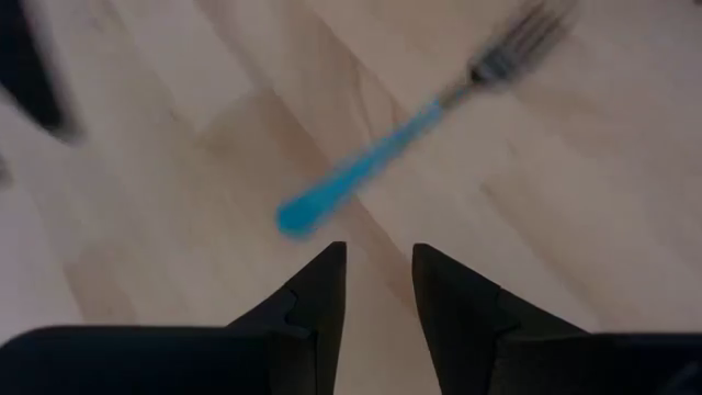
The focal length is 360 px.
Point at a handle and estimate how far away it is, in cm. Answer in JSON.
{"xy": [308, 209], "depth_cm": 16.6}
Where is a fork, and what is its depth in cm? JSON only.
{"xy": [516, 51], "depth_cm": 17.5}
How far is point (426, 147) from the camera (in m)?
0.170
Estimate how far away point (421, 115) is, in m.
0.174
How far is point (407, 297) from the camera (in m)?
0.154
